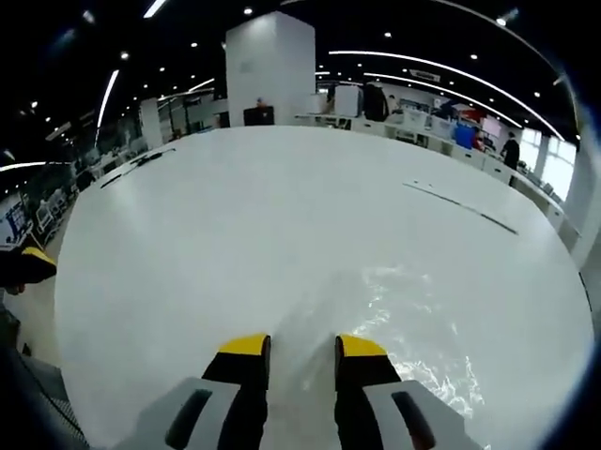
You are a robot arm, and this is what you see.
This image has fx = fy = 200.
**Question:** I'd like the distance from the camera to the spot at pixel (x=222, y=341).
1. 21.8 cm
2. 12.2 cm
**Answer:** 2.

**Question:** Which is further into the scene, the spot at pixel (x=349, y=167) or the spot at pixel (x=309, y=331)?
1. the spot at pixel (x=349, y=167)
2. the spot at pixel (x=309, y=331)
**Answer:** 1.

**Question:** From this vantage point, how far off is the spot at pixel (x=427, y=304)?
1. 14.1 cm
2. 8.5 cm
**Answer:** 1.

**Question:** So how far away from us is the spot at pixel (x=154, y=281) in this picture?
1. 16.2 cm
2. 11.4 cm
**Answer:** 1.

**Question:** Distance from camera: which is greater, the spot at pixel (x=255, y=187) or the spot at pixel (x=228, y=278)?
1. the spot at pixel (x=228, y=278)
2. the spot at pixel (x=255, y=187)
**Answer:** 2.

